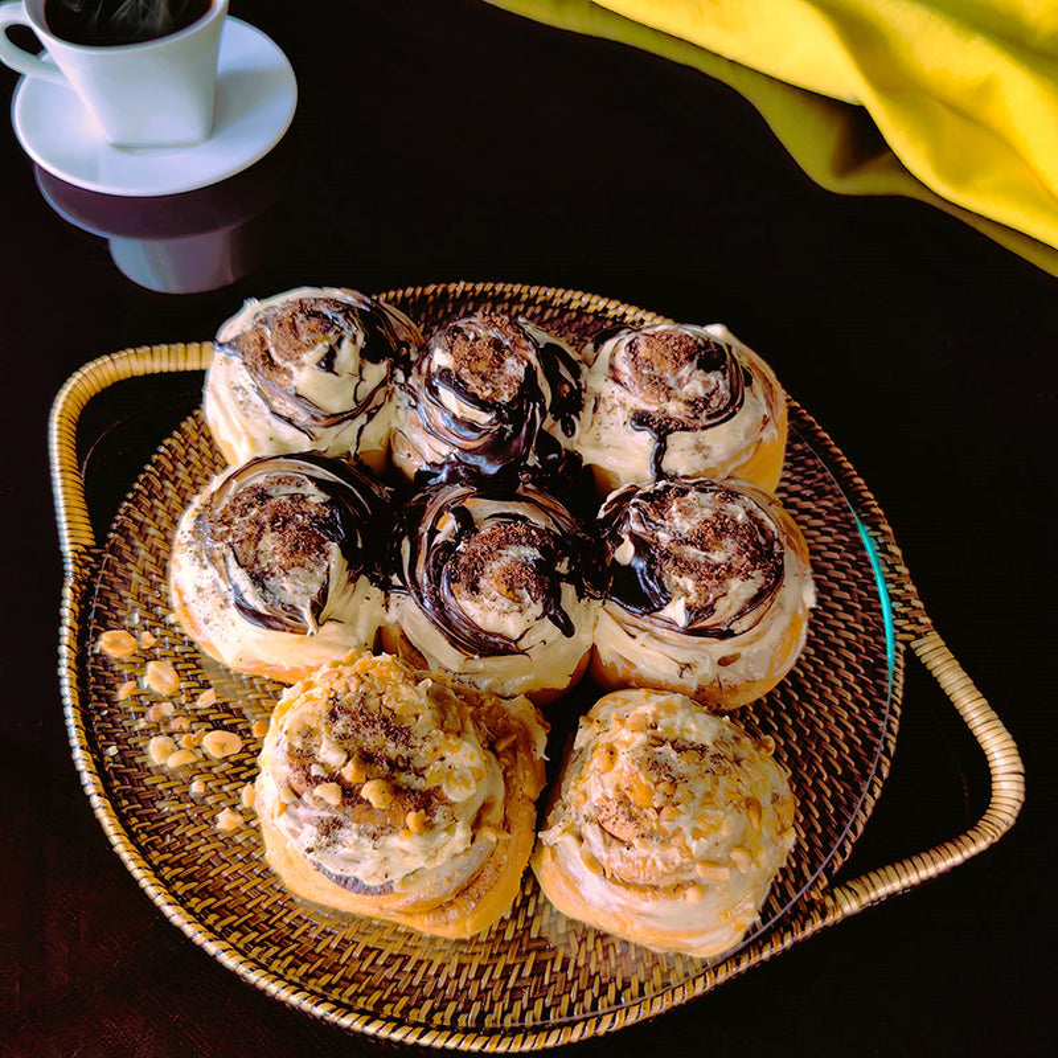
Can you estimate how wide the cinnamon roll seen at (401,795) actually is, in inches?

4.0

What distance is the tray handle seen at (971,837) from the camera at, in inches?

24.3

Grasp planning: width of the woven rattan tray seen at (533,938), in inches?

14.7

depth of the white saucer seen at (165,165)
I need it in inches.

29.3

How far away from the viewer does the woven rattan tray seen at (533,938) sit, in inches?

23.3

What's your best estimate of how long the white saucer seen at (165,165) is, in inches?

5.1

